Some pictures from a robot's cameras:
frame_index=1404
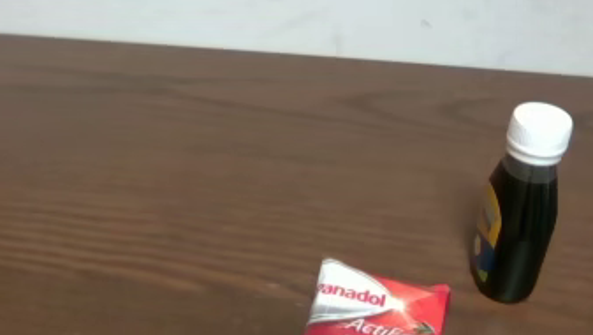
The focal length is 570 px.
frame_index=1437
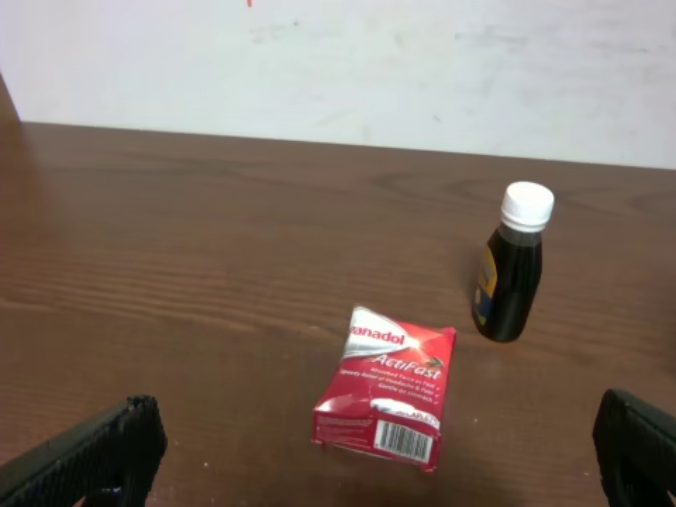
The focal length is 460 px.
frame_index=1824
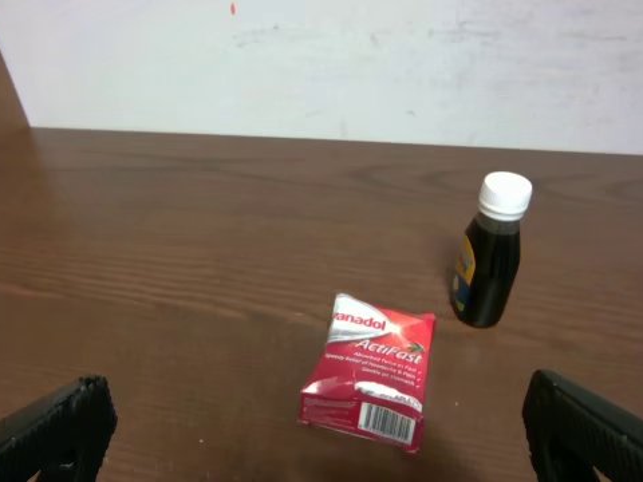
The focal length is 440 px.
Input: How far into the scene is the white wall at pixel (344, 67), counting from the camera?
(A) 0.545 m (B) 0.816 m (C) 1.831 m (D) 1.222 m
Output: A
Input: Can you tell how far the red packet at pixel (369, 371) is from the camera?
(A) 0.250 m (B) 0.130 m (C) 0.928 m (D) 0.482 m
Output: A
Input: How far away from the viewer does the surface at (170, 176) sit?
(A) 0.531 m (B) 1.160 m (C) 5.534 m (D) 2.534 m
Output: A
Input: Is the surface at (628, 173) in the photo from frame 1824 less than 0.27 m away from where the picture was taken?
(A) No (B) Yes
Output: A
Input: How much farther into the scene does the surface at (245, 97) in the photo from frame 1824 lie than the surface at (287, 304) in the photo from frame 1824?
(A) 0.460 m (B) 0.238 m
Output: B
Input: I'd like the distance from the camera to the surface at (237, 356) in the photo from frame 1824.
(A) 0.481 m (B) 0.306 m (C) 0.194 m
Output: B
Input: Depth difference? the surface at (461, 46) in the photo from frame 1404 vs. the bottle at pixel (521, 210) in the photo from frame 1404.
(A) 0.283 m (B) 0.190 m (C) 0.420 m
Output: A
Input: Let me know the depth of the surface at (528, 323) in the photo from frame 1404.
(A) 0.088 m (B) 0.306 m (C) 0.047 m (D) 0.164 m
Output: B
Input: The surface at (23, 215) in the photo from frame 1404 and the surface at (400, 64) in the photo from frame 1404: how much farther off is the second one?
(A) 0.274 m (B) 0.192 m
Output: B
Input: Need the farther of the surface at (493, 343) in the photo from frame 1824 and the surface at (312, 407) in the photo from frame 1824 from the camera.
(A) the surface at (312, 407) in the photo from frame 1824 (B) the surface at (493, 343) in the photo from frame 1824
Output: B
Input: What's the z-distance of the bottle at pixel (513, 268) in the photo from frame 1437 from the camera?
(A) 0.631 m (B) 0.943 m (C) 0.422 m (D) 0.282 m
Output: D
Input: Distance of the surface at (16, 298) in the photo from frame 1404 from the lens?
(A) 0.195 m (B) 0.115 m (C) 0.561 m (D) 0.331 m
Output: D
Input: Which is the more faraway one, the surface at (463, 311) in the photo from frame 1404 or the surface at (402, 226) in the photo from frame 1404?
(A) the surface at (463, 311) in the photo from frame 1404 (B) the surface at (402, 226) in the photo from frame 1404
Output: B
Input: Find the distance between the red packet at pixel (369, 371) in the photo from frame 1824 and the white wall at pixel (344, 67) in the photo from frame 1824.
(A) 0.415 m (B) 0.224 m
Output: A
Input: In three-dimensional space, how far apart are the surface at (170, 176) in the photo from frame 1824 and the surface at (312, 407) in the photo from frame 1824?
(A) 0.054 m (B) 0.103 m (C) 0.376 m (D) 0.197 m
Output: C
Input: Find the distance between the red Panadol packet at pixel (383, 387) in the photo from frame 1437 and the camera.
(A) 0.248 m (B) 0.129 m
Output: A
